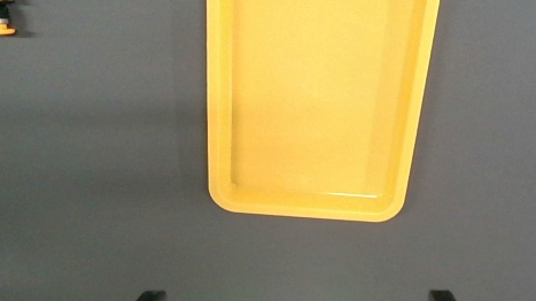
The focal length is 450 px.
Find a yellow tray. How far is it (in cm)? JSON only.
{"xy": [321, 39], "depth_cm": 55.2}
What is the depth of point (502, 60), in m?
0.566
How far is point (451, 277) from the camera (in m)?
0.693
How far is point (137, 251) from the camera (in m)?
0.669
